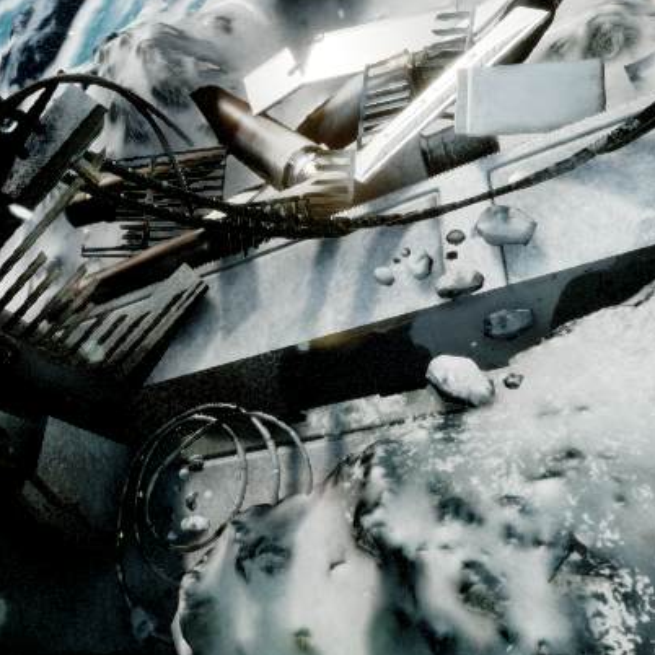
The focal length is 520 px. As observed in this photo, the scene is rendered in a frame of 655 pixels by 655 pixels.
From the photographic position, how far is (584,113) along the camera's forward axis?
6.77ft

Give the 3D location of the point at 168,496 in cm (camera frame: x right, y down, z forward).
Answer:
(-64, 69, 202)

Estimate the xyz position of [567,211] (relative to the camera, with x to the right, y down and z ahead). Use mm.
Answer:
(806, -375, 1831)

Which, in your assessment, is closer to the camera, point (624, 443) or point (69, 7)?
point (624, 443)

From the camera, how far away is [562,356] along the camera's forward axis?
1.52 m

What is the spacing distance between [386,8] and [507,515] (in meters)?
3.44

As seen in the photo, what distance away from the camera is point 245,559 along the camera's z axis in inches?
59.7

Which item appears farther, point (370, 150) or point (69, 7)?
point (69, 7)

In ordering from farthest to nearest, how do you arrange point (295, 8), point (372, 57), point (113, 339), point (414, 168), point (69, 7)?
point (69, 7) > point (295, 8) > point (372, 57) > point (113, 339) > point (414, 168)

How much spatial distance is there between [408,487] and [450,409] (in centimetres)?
39

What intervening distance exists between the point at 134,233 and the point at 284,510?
238 cm

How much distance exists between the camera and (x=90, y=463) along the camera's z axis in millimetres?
2049

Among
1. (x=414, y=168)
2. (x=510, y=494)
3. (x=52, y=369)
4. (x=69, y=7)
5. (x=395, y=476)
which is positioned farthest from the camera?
(x=69, y=7)

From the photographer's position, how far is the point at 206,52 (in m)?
3.95

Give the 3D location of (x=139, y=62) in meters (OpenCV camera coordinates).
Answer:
(-1.30, -1.78, 3.89)

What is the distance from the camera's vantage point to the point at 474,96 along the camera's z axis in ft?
7.17

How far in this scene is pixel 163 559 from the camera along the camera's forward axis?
74.1 inches

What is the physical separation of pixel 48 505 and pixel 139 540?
0.36 meters

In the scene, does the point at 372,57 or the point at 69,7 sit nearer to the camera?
the point at 372,57

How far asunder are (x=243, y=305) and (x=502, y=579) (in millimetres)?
1607

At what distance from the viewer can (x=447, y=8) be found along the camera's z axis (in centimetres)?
307

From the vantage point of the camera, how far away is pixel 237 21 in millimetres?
4173

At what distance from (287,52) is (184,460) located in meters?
2.52
